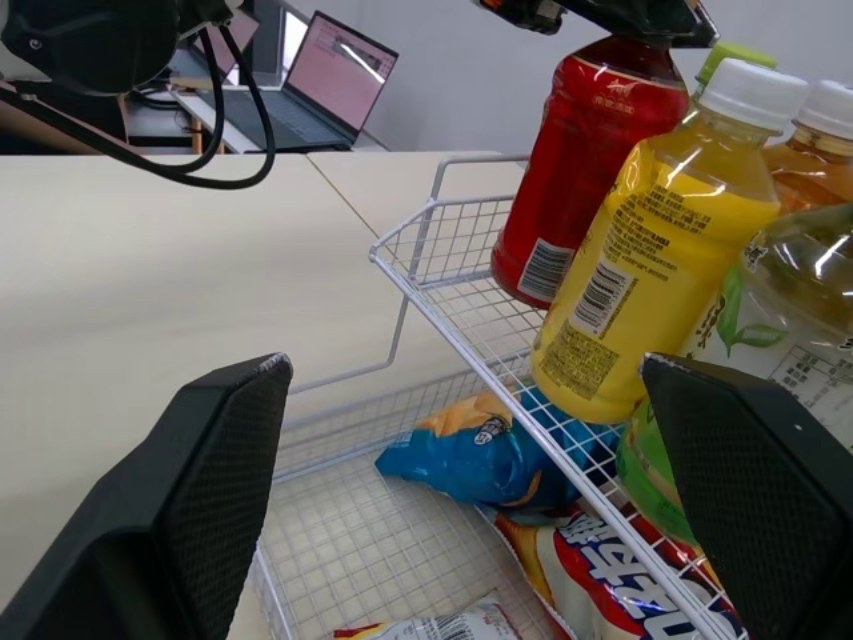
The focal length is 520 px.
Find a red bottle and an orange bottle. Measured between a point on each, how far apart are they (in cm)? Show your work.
Red bottle: pixel (617, 96), depth: about 22.1 cm
Orange bottle: pixel (809, 166), depth: about 21.3 cm
Offset in the image plane: about 8.3 cm
Depth offset = 22.1 - 21.3 = 0.8 cm
Total distance = sqrt(offset in the image plane^2 + depth offset^2) = sqrt(8.3^2 + 0.8^2) = 8.3 cm
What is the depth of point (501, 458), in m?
0.273
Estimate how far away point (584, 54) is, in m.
0.233
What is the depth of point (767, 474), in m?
0.068
